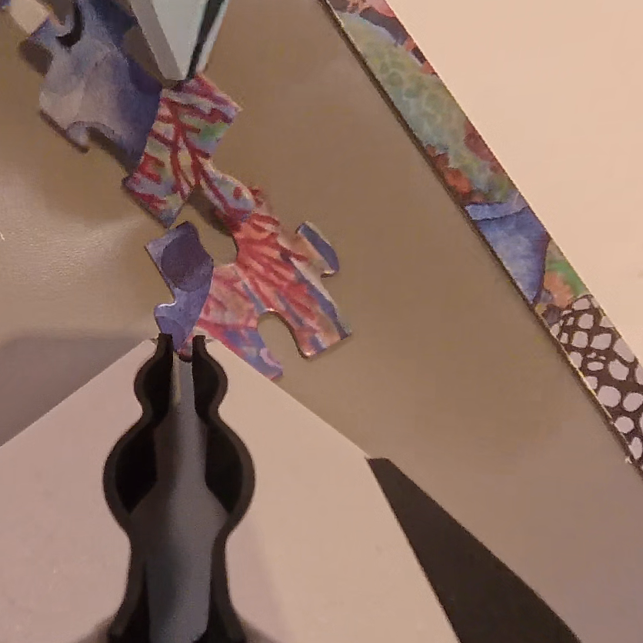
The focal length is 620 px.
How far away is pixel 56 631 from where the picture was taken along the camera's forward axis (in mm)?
60

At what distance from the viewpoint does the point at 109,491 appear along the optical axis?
0.082 m

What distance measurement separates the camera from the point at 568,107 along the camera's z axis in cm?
19.6

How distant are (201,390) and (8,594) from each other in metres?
0.066

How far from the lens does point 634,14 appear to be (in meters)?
0.208

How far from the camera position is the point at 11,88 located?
0.160 meters

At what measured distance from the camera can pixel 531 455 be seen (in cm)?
16.6

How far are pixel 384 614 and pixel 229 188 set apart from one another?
12.1cm

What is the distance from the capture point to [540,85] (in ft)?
0.642

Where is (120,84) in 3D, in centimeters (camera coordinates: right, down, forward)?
(-5.5, -6.2, 16.6)

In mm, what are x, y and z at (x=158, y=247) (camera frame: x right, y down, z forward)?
(-43, -19, 158)

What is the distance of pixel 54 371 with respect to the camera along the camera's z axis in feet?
0.467

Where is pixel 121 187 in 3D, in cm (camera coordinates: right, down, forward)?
(-5.3, -3.5, 16.0)

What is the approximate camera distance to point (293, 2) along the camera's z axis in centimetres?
18.7
